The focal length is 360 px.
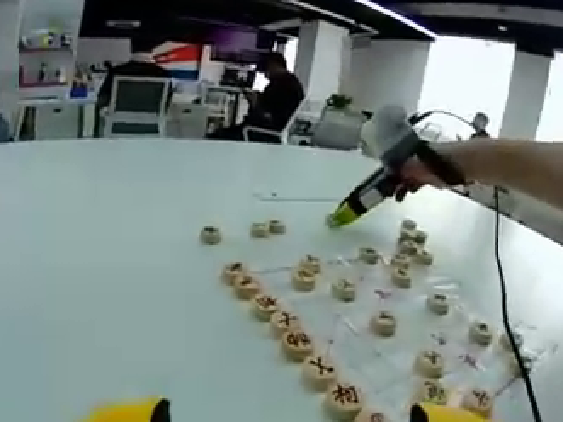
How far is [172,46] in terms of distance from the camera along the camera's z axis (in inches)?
215.87

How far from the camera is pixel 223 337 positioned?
265 millimetres

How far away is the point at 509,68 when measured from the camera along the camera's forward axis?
12.713ft

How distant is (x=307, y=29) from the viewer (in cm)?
598.9

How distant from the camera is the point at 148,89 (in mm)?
2479

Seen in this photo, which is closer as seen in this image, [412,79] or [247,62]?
[247,62]

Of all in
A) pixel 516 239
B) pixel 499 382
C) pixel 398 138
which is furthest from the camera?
pixel 516 239

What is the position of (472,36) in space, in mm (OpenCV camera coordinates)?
(2772, -2624, 4299)

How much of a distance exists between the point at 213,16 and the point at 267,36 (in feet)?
10.796

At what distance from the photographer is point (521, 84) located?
12.335 ft

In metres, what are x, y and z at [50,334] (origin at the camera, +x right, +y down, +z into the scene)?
(-0.178, 0.090, 0.221)

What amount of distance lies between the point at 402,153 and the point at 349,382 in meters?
0.315

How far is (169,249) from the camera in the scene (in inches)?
15.36

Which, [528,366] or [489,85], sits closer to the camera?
[528,366]

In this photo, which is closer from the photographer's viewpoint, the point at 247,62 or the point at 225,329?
the point at 225,329

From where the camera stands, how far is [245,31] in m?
3.075

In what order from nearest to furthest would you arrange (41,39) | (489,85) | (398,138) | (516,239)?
1. (398,138)
2. (516,239)
3. (41,39)
4. (489,85)

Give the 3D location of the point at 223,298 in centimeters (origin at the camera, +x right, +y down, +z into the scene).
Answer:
(-5.3, 7.9, 31.6)

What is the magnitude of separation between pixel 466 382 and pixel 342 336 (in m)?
0.117

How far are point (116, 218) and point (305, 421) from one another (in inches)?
14.24

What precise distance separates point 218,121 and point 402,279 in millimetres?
3633

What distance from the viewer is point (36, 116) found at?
2445mm

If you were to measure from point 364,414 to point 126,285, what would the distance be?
0.771ft
